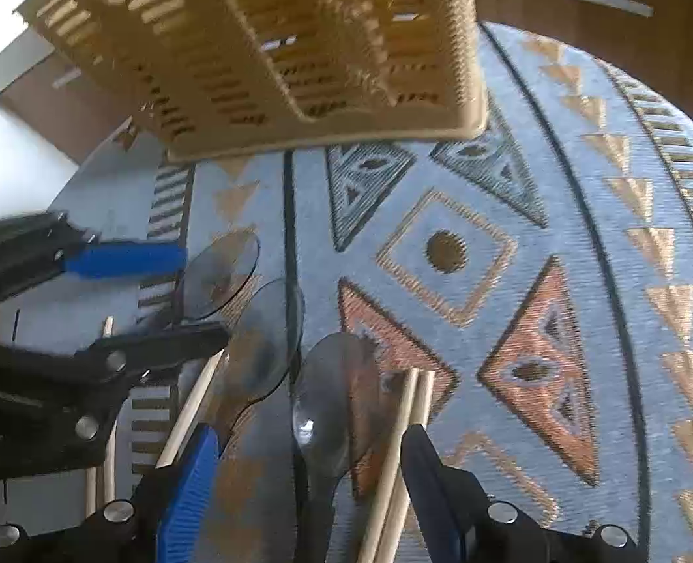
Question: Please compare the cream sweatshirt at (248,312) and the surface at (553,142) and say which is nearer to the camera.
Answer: I can't tell, because I don't see any cream sweatshirt.

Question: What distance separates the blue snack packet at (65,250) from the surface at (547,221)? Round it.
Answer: I can't see the blue snack packet here.

Question: How far back from the lens is the surface at (411,411)? No need to be exact.
Answer: Around 132 mm.

Question: What is the distance between the camera and the dark spoon at (324,429)? No need to be exact.
Answer: Somewhere near 139 mm.

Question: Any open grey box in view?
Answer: no

